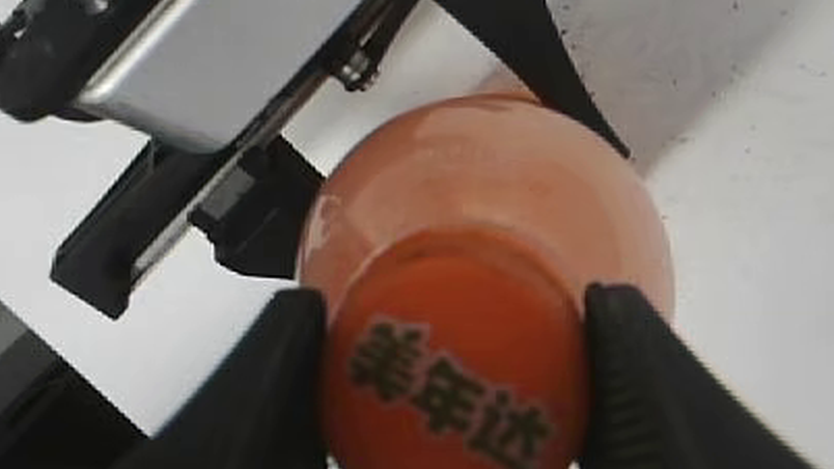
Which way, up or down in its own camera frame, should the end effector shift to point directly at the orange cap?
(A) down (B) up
(B) up
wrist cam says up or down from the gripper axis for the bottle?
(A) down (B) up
(B) up
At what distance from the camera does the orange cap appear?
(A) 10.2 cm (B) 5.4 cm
(A) 10.2 cm
